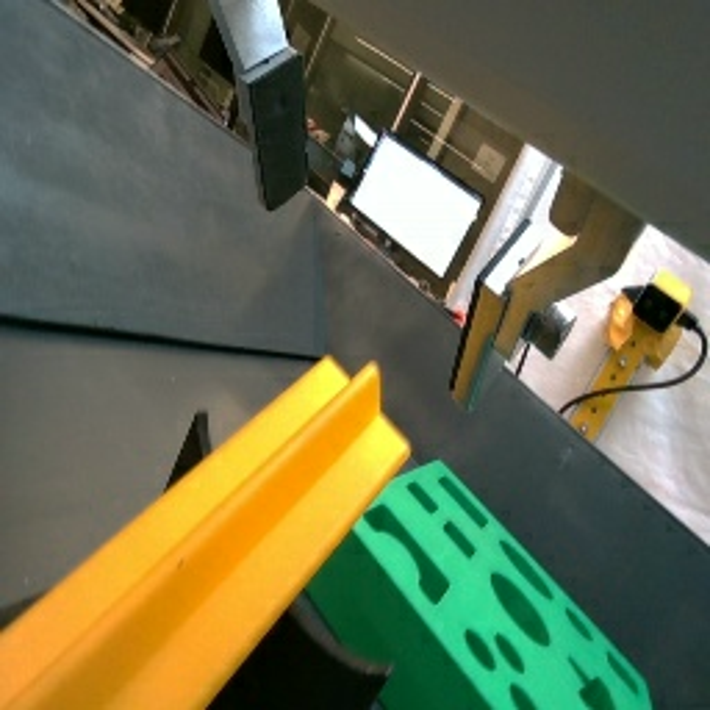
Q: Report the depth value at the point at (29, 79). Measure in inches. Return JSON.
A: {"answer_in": 12.8}
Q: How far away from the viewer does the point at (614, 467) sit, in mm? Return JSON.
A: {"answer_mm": 509}
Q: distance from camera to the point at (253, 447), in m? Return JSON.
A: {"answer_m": 0.175}
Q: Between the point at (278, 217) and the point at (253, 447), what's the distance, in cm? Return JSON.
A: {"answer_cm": 46.0}
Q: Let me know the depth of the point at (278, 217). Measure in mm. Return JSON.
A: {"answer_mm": 598}
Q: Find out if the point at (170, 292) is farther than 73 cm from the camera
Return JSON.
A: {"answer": false}
